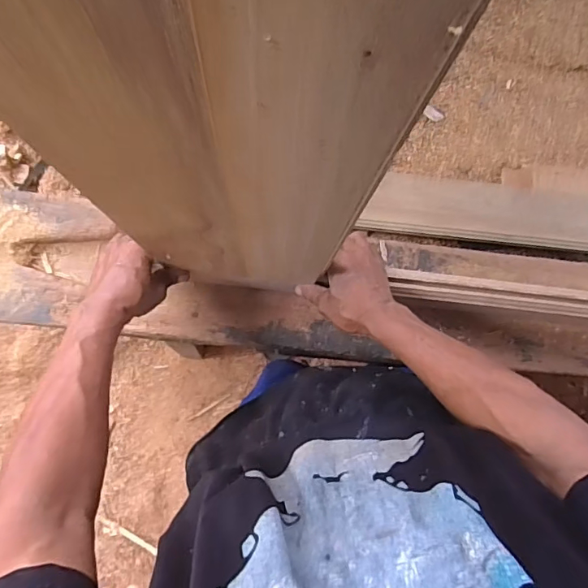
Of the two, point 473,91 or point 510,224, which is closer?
point 510,224

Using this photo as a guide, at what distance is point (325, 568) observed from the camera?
0.960ft

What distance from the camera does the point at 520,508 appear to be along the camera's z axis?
11.53 inches

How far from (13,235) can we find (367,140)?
2.041 feet

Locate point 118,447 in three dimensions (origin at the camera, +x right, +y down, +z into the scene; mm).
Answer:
(-458, 397, 1300)

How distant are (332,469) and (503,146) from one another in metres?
0.787

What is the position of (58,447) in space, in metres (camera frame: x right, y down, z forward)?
(-0.187, 0.122, 0.398)

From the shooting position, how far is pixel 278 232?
0.369 meters

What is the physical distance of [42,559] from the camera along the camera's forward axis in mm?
316

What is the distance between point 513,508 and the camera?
29.2 centimetres

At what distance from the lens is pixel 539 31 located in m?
0.905

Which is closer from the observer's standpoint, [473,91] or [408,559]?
[408,559]

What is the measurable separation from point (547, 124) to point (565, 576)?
35.97 inches

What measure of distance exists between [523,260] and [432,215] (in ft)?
0.531

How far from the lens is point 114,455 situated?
130.4 centimetres

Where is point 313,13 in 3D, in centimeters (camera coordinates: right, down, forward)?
(0.6, -8.4, 13.9)

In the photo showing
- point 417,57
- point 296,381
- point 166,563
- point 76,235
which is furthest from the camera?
point 76,235

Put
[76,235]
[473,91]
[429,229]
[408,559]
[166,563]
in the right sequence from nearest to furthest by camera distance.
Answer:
1. [408,559]
2. [166,563]
3. [76,235]
4. [429,229]
5. [473,91]

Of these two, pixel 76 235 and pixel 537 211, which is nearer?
pixel 76 235

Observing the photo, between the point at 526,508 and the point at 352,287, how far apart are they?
0.295 meters

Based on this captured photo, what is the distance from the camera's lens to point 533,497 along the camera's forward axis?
308 millimetres

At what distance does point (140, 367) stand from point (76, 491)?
36.49 inches

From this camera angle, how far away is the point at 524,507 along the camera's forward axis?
0.967 ft
